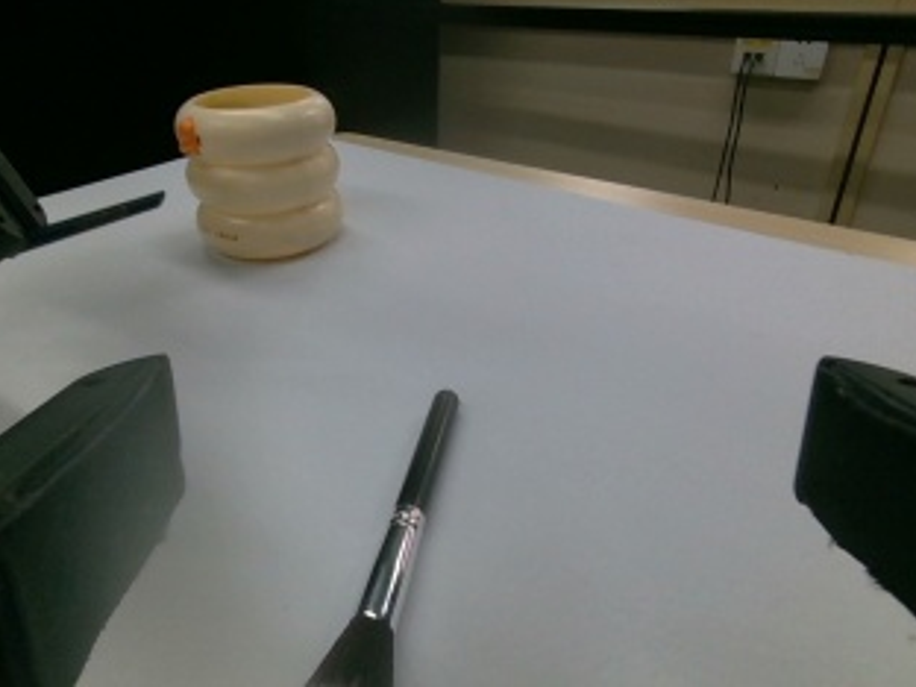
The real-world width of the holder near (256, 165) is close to 9.6 cm.
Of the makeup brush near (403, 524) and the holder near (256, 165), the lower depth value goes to the makeup brush.
